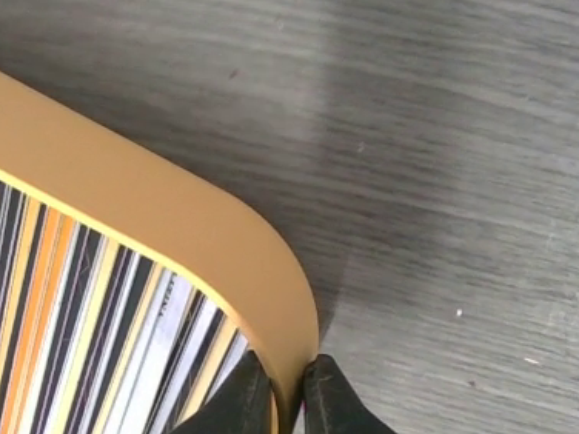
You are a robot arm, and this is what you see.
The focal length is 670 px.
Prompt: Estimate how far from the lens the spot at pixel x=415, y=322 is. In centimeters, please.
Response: Roughly 16.2 cm

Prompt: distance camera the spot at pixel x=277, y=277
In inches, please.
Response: Roughly 5.5 in

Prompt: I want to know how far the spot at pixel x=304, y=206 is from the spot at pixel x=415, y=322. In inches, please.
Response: Roughly 1.6 in

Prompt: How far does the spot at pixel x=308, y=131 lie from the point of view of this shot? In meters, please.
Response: Roughly 0.151 m

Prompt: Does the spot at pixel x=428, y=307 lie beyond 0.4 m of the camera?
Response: No

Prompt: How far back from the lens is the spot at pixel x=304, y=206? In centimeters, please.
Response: Roughly 15.8 cm

